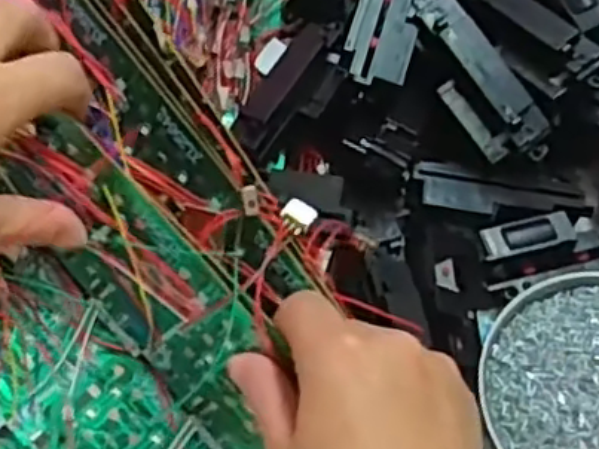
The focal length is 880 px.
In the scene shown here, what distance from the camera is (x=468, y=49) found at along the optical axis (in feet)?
1.566

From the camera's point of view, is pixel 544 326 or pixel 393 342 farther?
pixel 544 326

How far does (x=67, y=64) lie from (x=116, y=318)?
0.128 m

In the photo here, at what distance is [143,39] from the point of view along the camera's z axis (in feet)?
1.320

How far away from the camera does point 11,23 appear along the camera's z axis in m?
0.346

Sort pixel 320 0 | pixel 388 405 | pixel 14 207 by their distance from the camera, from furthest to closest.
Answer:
pixel 320 0
pixel 14 207
pixel 388 405

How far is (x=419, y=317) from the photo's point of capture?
0.435 meters

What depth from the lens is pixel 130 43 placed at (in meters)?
0.407

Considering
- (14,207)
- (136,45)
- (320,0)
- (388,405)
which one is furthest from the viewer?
(320,0)

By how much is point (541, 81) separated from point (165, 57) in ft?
0.683

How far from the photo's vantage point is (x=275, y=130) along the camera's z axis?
48.5cm

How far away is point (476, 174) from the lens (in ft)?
1.616

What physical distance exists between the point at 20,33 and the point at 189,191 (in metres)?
0.104

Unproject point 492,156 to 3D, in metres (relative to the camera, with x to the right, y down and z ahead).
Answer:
(0.106, -0.037, 0.481)

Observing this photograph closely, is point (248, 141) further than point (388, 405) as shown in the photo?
Yes

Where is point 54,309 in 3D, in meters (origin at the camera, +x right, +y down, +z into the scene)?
(-0.116, 0.040, 0.416)

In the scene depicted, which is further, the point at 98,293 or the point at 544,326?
the point at 544,326

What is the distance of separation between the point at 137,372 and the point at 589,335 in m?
0.224

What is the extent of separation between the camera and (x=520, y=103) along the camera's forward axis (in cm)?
47.4

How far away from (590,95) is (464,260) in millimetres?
121

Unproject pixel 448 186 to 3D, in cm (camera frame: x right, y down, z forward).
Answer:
(8.2, -2.1, 48.6)

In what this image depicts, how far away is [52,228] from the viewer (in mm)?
370

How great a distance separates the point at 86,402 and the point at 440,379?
6.66 inches
